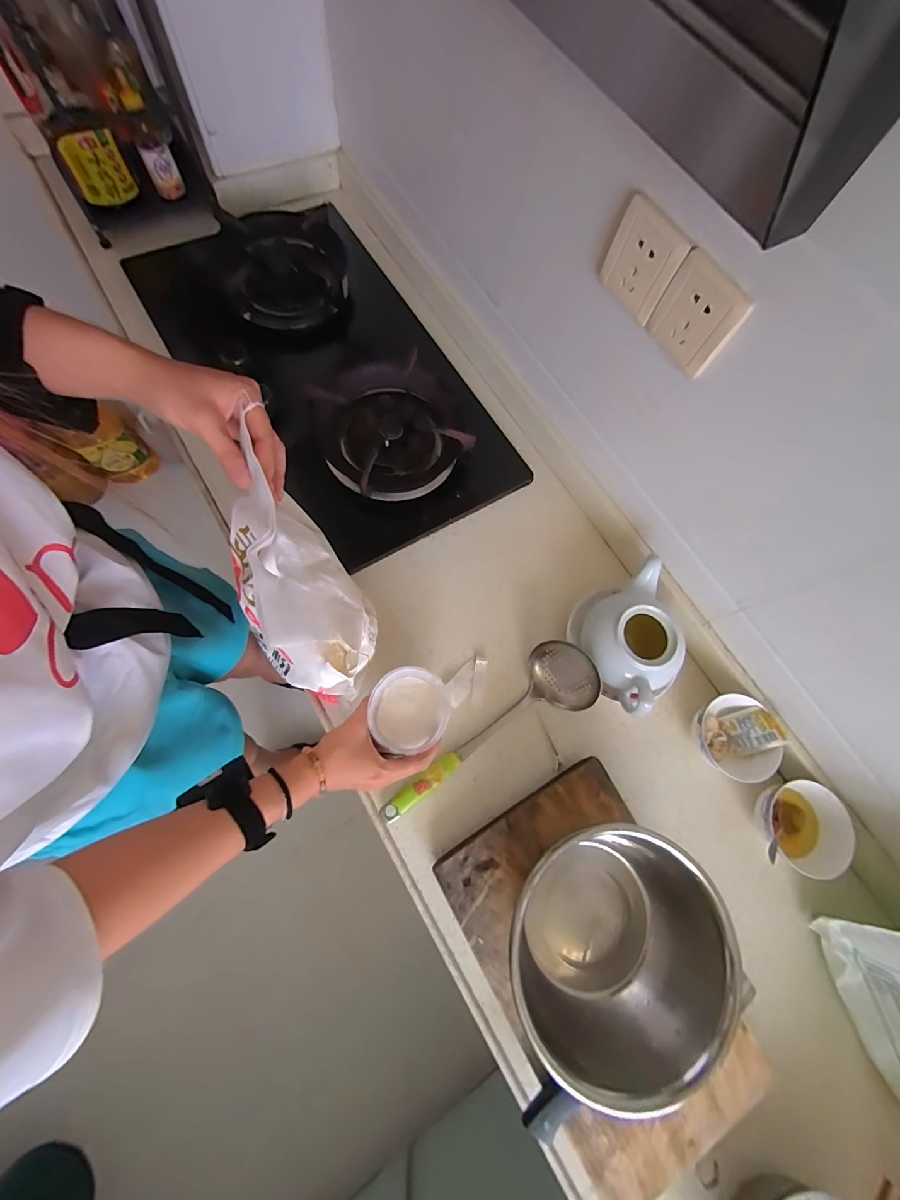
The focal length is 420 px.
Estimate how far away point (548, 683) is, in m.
0.527
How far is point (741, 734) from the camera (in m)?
0.567
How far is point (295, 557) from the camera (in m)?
0.322
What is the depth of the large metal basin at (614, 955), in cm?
45.5
